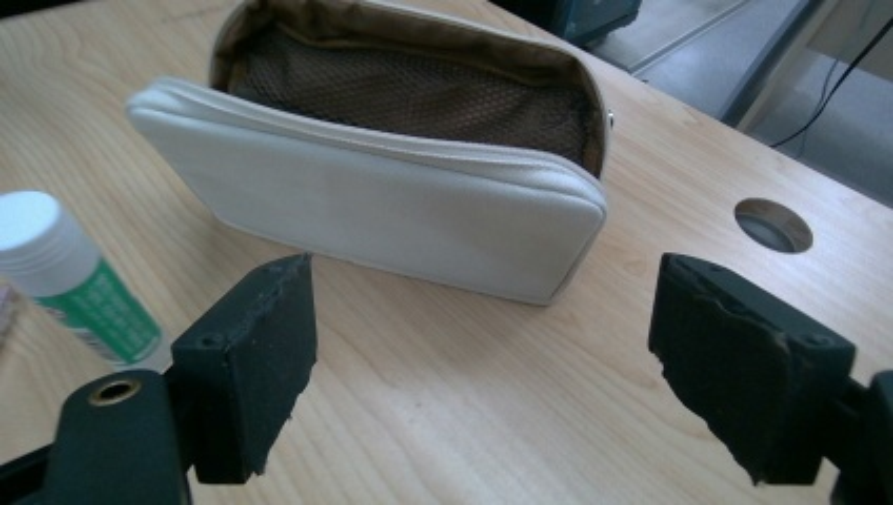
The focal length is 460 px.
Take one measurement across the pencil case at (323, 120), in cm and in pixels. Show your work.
Real size: about 17.9 cm
Endpoints: (157, 80), (601, 187)
Size in pixels = sqrt((601 - 157)^2 + (187 - 80)^2) = 457 px
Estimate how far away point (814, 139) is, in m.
1.537
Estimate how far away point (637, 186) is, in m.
0.318
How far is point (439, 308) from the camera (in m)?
0.244
